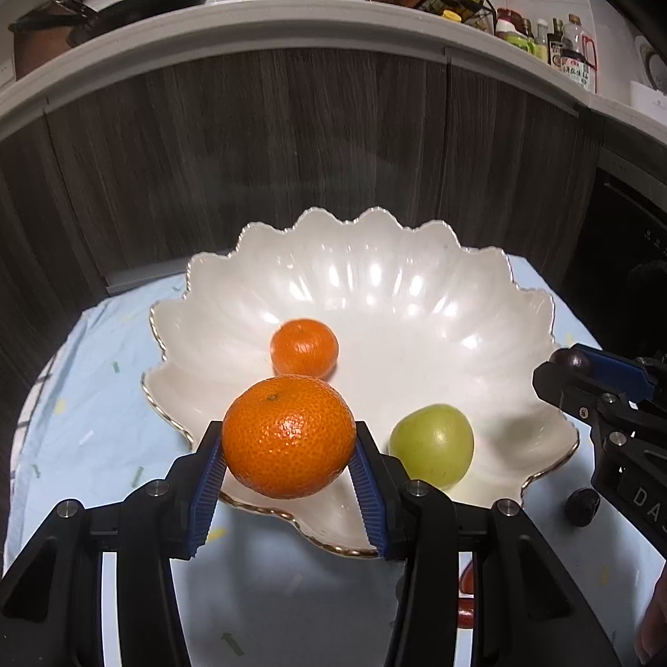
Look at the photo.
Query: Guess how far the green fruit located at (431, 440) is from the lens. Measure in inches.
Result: ~5.5 in
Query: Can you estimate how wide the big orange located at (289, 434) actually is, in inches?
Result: ~1.7 in
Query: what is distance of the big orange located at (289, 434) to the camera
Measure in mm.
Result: ~92 mm
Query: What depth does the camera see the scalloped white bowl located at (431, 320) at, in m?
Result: ~0.257 m
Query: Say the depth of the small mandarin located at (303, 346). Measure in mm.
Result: ~202 mm
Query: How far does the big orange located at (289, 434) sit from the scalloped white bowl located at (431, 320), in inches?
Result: ~8.5 in
